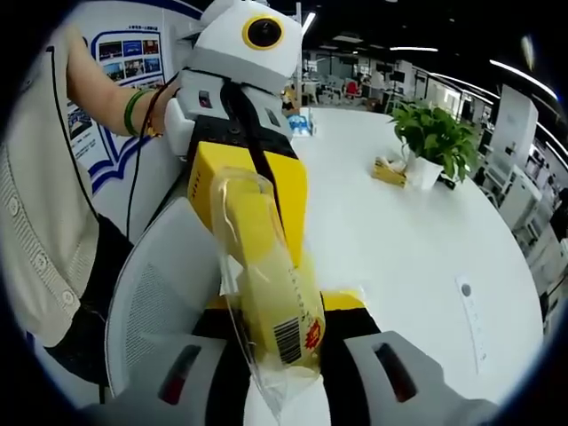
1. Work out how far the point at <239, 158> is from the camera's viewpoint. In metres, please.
0.069 meters
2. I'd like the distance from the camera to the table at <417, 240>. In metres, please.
0.421 meters
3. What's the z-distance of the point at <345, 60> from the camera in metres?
4.228 meters
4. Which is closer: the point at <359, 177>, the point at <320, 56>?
The point at <359, 177>
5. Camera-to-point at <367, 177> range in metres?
0.650 meters
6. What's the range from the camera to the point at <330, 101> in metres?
5.153 meters
